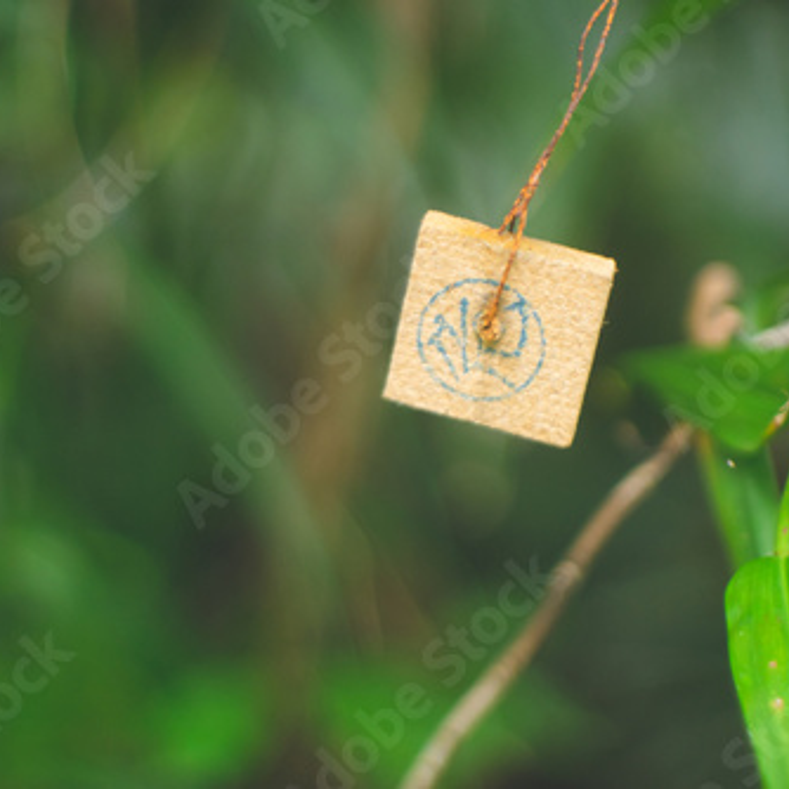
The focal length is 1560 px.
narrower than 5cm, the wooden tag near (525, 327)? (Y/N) Y
